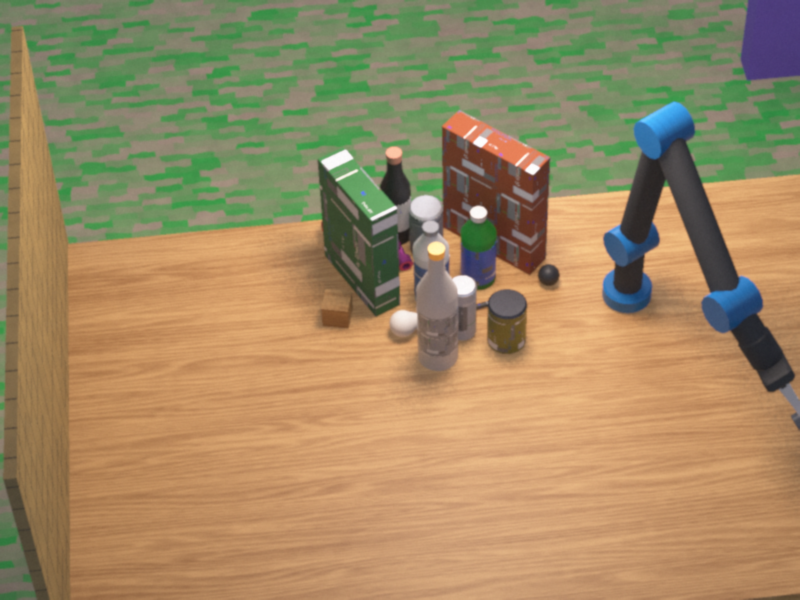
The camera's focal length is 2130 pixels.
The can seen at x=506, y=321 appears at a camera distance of 12.9 feet.
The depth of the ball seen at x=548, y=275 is 13.4 feet.
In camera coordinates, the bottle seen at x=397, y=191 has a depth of 13.4 feet.
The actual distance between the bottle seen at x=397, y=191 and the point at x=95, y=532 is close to 2.9 feet.
